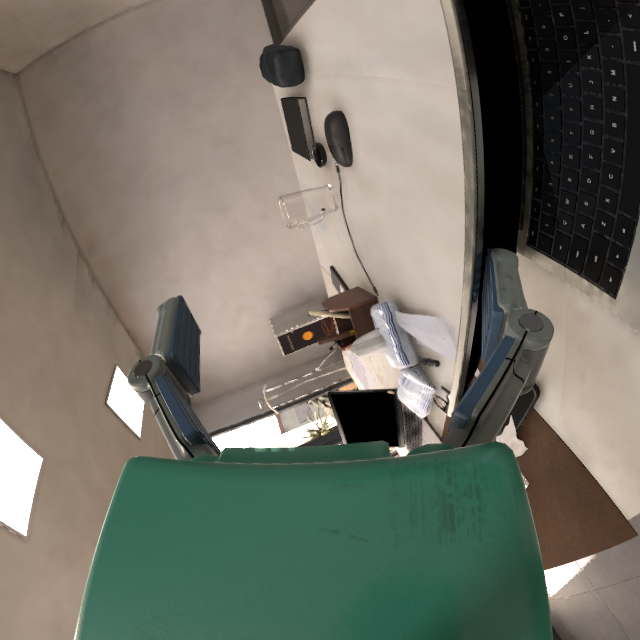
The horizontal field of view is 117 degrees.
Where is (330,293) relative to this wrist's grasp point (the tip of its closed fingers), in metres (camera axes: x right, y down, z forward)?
(0.039, -0.097, 1.144)

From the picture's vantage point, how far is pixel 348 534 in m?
0.034

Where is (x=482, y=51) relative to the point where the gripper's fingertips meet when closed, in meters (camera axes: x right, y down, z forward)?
(0.049, -0.077, -0.060)

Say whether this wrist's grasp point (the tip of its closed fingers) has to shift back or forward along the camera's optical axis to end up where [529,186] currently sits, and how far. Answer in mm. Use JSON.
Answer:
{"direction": "forward", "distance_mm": 90}

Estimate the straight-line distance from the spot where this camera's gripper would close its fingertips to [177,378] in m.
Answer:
0.068

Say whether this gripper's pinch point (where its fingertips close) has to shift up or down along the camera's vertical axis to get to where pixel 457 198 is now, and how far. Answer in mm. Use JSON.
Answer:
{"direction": "up", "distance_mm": 136}

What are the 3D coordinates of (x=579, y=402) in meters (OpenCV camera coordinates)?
(0.274, 0.087, 0.243)

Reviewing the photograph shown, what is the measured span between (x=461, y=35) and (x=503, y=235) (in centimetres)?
11.6

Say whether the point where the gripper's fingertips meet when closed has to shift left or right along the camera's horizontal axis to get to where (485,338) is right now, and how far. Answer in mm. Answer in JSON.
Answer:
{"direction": "right", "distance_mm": 49}

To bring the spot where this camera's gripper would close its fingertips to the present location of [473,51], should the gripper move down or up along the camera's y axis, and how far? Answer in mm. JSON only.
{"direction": "up", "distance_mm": 66}

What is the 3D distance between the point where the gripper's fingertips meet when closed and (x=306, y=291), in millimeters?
3822

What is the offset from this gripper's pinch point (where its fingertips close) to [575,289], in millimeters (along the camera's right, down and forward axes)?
(228, -16, 91)

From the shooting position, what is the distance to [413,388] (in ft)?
2.093

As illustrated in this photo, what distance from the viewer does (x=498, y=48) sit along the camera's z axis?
8.8cm

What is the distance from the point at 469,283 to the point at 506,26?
0.185 metres

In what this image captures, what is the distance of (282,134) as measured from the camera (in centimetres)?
285.2

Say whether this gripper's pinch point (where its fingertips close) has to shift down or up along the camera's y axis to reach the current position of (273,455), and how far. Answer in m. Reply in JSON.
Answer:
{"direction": "down", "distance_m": 0.035}

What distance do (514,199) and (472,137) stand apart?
0.451 ft

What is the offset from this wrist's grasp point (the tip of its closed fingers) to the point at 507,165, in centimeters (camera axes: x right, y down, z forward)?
(9.1, -6.7, -0.2)

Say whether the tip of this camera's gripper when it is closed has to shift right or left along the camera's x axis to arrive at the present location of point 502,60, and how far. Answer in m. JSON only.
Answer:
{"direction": "right", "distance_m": 0.085}
